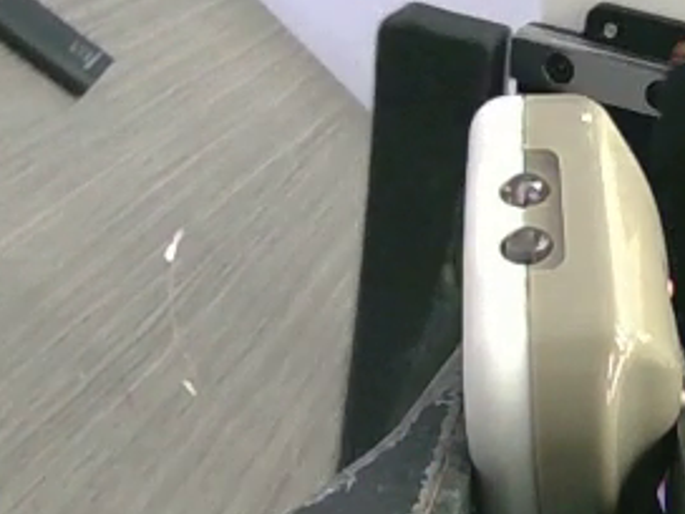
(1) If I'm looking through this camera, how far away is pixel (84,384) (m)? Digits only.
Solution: 0.515
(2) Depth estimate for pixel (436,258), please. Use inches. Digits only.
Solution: 7.5
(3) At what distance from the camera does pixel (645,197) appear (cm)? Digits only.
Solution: 11.9
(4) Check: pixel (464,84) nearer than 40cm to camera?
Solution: yes
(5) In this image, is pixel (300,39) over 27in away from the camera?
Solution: yes
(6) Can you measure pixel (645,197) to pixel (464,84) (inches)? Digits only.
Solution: 2.8
